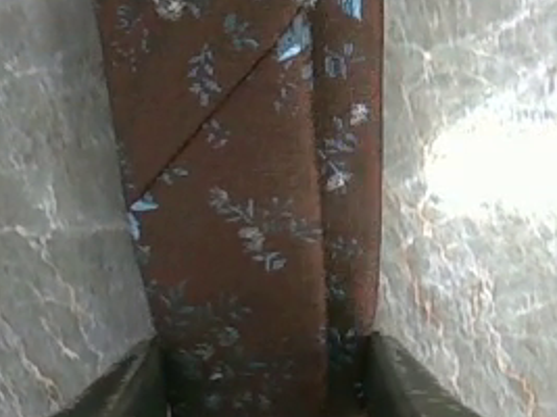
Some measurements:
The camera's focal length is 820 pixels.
Seen from the camera, the point at 190,67 lies at a depth of 120 mm.
The picture puts the point at 15,190 at a depth of 141 mm.
The point at 535,180 is at a depth of 140 mm.
A string stretched from the point at 553,265 to the point at 184,28 would measure 76 mm.
The picture puts the point at 553,265 at a depth of 145 mm.
From the look of it, the point at 184,28 is 119 mm from the camera.
Taking depth into account, the point at 190,67 and the point at 30,317 are 60 mm apart.
